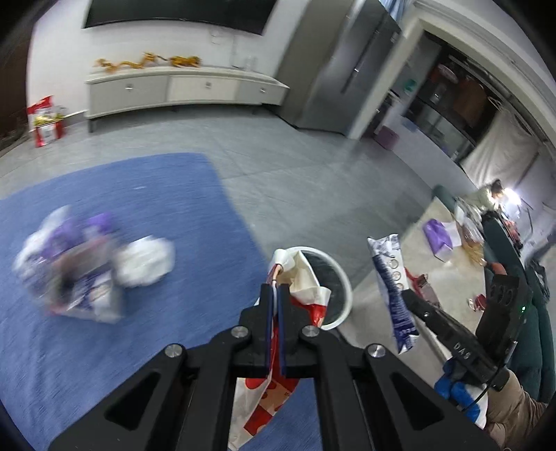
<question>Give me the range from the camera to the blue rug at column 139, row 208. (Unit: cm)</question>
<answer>Approx. 25.3 centimeters</answer>
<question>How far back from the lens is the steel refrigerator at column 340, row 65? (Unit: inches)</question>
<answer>Approx. 57.7 inches</answer>
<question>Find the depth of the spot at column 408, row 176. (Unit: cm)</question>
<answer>Approx. 267.9 centimeters</answer>
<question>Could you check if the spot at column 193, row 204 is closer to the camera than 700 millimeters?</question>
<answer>Yes</answer>
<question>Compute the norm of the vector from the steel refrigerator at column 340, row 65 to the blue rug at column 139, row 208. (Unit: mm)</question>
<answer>Approx. 2119 millimeters</answer>
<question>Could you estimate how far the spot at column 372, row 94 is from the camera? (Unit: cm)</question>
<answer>Approx. 203.6 centimeters</answer>
